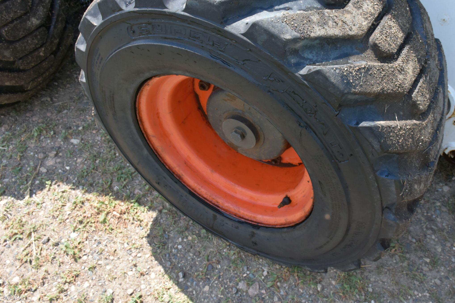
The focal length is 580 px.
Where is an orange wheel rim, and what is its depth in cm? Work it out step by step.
Position in the image: (218, 158)
Opposite edges: (138, 95), (301, 221)
Apparent size = sqrt((301 - 138)**2 + (221 - 95)**2) = 206 px
Actual size ~ 46.6 cm
Depth = focal length * actual size / apparent size = 580 * 46.6 / 206 = 131.2 cm
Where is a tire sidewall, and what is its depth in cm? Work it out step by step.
Position in the image: (263, 91)
Opposite edges: (101, 23), (374, 237)
Apparent size = sqrt((374 - 101)**2 + (237 - 23)**2) = 347 px
Actual size ~ 60.4 cm
Depth = focal length * actual size / apparent size = 580 * 60.4 / 347 = 101.0 cm
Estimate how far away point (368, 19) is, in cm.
93.1
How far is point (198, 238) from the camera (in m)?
1.388
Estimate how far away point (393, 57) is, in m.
0.940
